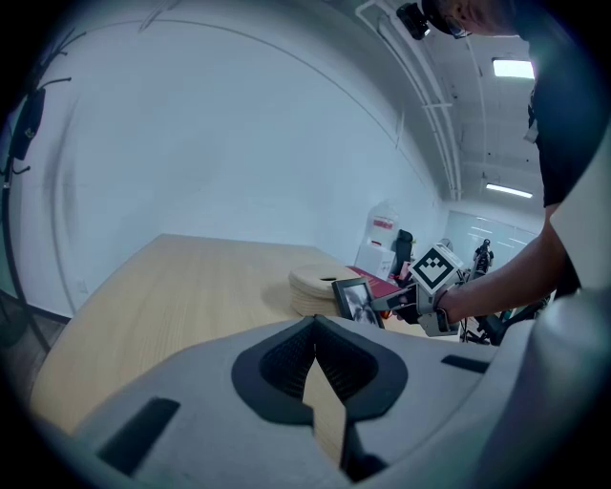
Find which of pixel <209, 254> and pixel <367, 155> lies farther from the camera.
=> Pixel <367, 155>, I'd say.
What distance is there between pixel <377, 216> and pixel <321, 112>? Use centimetres.
=> Approximately 105.3cm.
From where this photo was taken, how far away is pixel <377, 216>? Use centimetres.
=> Roughly 136.1cm.
So how much further back is pixel <423, 234> than pixel <179, 255>, then? Use centimetres.
=> It's 214.1cm farther away.
For the log: distance between pixel <423, 234> and pixel <179, 255>? Use centimetres.
=> It comes to 359.6cm.
Which is closer to the camera if you compare pixel <374, 266> and pixel <321, 112>?
=> Pretty sure it's pixel <321, 112>.
